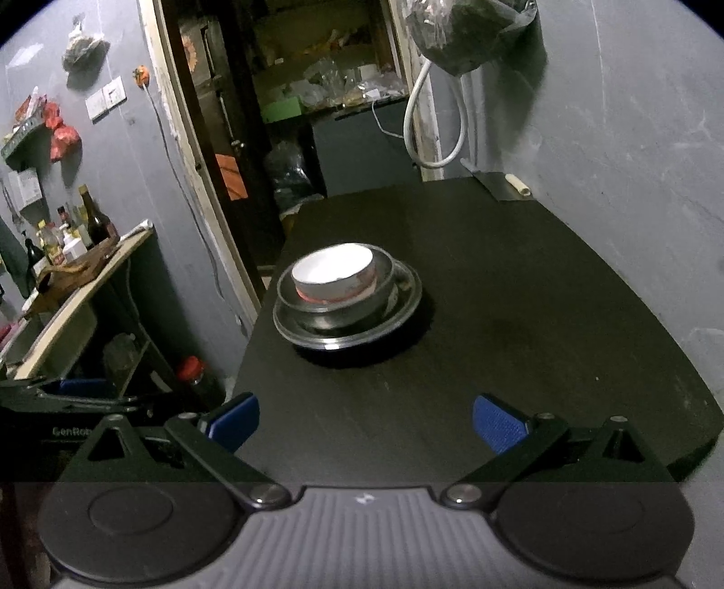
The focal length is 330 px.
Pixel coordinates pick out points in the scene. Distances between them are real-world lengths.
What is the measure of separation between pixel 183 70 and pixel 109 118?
0.957ft

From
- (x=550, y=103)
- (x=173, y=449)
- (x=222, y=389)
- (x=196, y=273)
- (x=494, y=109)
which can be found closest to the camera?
(x=173, y=449)

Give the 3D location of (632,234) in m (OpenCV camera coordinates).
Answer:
(0.335, -0.100, 0.318)

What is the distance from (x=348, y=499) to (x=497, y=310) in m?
0.34

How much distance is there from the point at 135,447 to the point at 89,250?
1.34 metres

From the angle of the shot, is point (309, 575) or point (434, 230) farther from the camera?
point (434, 230)

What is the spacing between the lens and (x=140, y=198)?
913 millimetres

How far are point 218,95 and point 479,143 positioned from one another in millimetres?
1390

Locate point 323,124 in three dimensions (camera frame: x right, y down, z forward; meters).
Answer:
(-0.175, -0.755, 1.191)

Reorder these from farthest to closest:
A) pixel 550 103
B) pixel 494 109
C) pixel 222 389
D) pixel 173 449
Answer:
pixel 222 389 > pixel 494 109 > pixel 550 103 > pixel 173 449

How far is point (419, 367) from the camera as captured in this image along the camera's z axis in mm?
314

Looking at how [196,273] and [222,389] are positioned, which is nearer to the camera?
[196,273]

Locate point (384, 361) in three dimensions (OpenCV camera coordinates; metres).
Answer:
(0.017, 0.047, 0.328)

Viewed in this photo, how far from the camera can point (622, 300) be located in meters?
0.32

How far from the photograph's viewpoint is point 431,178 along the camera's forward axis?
99.2 centimetres

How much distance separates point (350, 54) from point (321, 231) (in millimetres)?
1818

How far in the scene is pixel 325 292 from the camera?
12.67 inches

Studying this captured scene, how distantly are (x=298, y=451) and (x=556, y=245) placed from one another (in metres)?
0.44

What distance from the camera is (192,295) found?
1.17 meters

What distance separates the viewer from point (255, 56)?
5.161 feet

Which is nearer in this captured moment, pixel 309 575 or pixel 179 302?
pixel 309 575

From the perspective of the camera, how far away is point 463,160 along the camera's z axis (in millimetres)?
778

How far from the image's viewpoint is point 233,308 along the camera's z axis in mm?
1230
